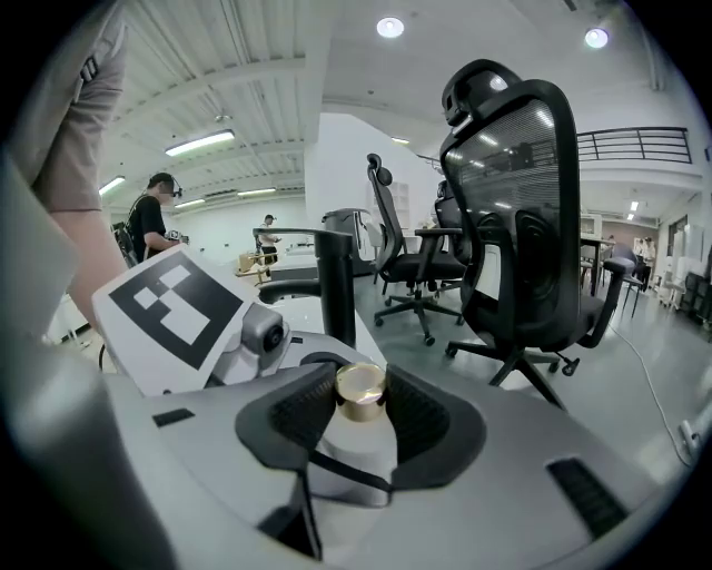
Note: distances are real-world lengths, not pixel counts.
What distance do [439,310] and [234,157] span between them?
4140mm

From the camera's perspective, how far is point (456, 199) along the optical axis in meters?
0.560

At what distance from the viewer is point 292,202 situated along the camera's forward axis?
15.360 feet

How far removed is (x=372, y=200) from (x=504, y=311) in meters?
3.337

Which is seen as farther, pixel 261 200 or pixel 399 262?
pixel 261 200

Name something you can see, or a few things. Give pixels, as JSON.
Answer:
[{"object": "black mesh office chair", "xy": [523, 212]}]

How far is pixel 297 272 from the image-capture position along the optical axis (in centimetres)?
110.4

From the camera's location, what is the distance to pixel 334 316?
191 millimetres

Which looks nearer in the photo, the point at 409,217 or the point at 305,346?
the point at 305,346

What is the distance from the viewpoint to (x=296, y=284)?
191 millimetres

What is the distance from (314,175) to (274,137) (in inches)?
42.70

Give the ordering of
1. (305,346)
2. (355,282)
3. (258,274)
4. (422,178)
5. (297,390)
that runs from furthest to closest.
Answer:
(422,178) → (355,282) → (258,274) → (305,346) → (297,390)

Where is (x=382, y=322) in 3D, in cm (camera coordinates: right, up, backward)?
(15.5, -28.1, -120.7)

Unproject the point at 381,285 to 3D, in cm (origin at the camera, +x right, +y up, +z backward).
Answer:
(25.2, -2.1, -209.7)

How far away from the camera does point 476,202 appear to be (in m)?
0.468

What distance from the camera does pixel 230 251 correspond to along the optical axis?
175.16 inches

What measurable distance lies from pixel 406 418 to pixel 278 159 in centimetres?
455.0

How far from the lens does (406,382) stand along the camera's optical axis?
8.3 cm
